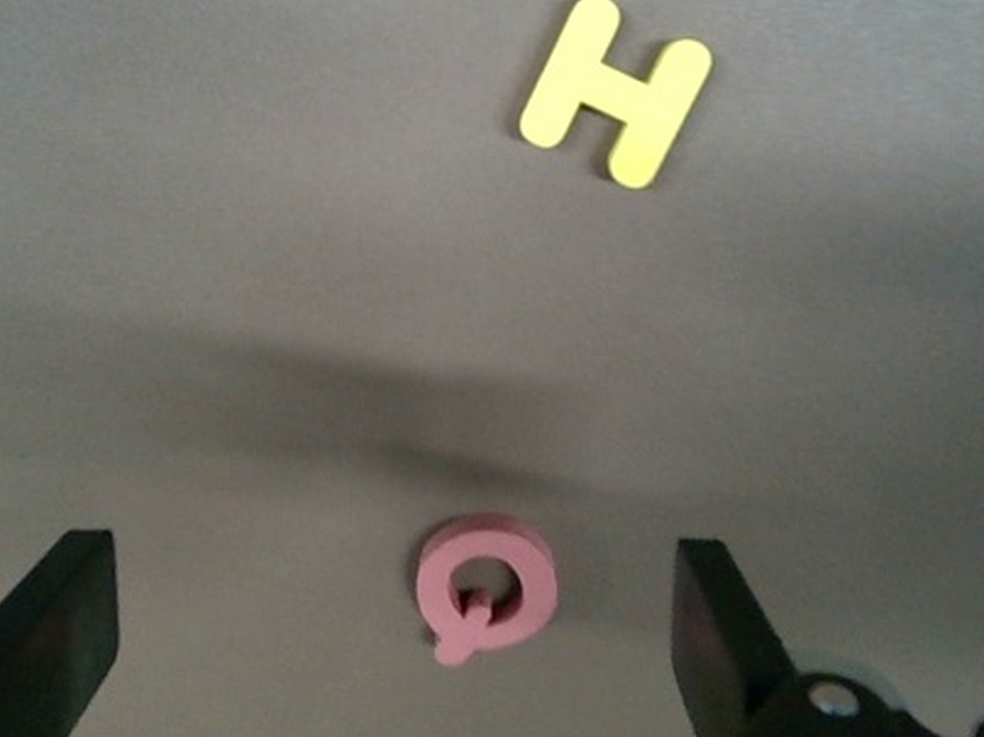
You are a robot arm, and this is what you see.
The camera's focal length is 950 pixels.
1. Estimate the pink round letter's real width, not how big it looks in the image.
3 centimeters
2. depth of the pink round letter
22 centimeters
